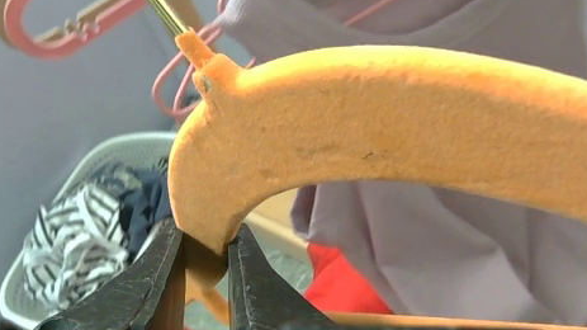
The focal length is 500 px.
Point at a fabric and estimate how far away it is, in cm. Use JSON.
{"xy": [76, 250], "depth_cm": 64.8}
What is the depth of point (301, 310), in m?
0.083
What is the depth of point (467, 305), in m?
0.421
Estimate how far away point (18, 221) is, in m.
0.816
